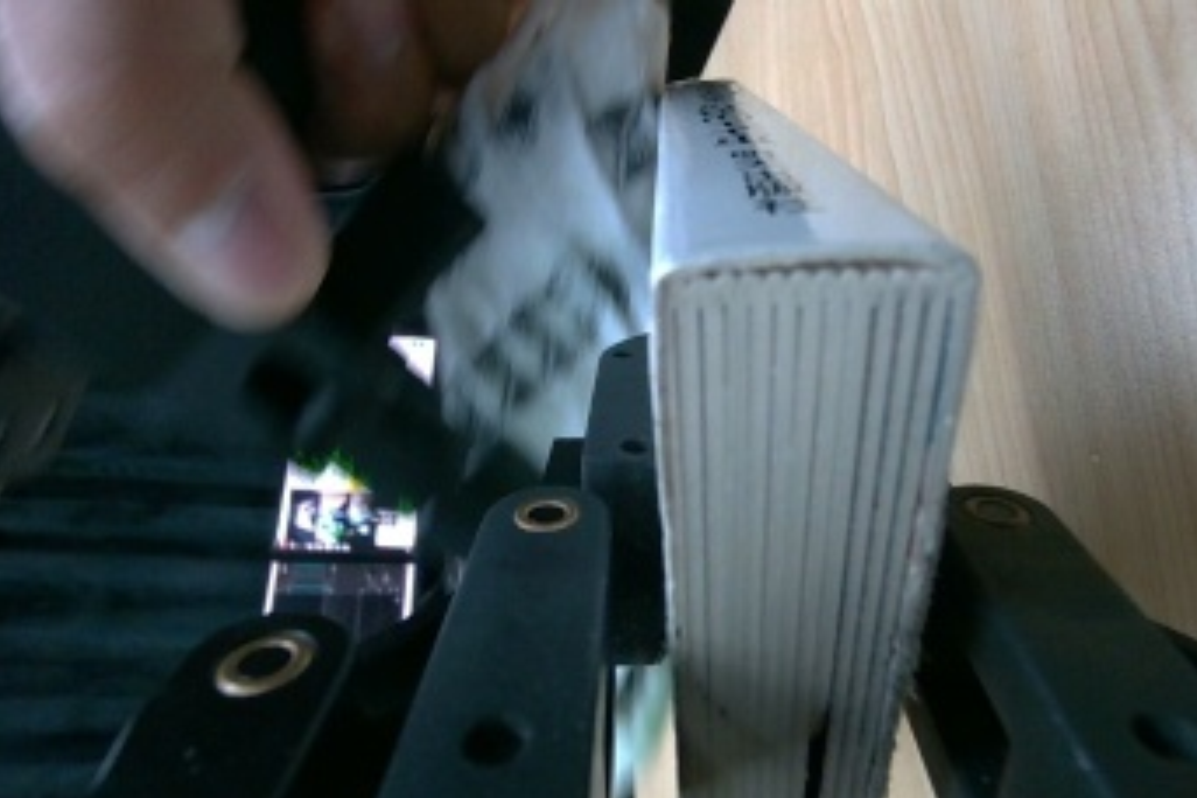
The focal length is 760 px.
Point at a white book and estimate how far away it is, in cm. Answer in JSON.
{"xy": [817, 292], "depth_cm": 5.3}
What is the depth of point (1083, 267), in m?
0.18
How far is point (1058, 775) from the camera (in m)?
0.05
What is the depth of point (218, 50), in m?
0.09
